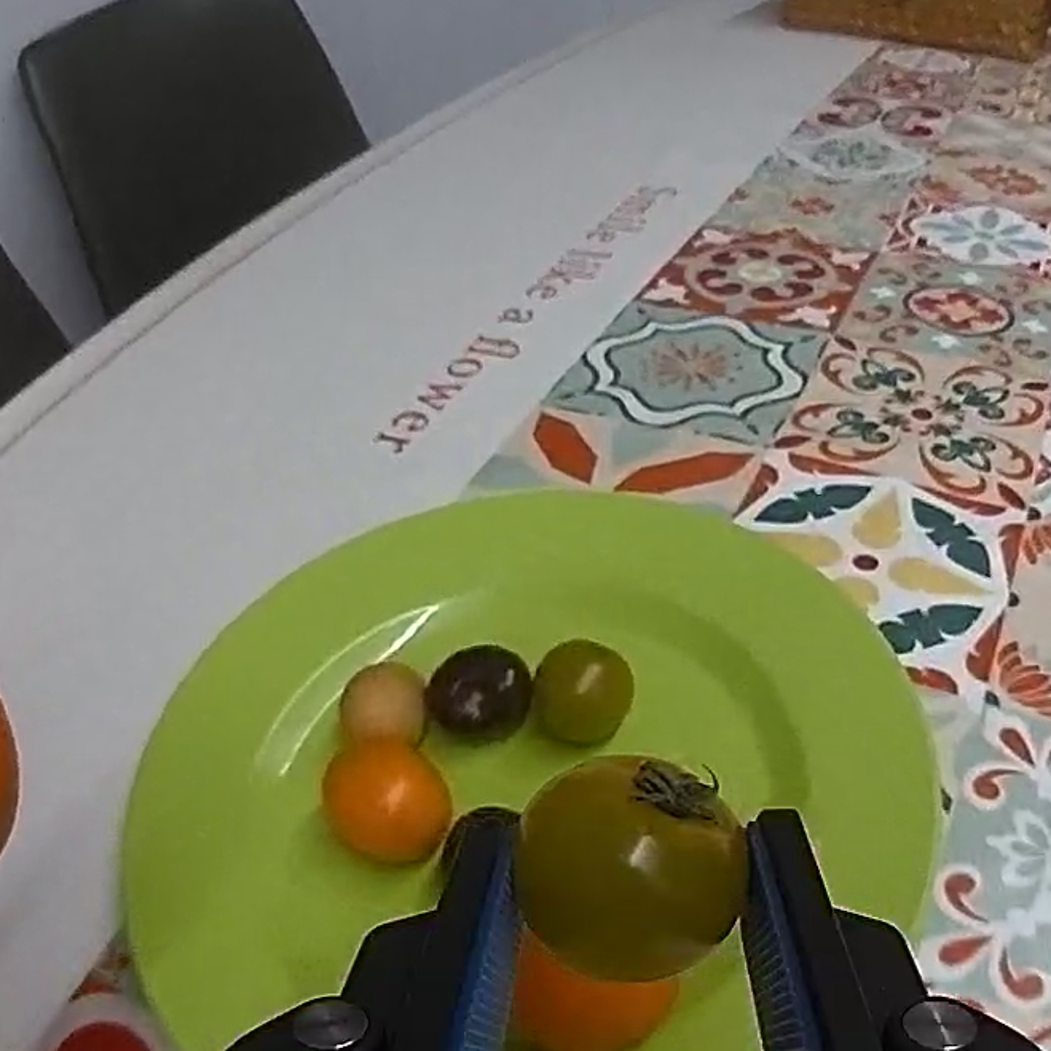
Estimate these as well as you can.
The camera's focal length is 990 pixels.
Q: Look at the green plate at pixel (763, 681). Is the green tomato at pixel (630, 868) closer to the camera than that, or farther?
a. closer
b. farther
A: a.
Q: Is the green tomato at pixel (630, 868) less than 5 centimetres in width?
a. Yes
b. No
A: a.
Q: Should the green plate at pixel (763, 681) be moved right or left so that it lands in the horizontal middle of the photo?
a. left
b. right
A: a.
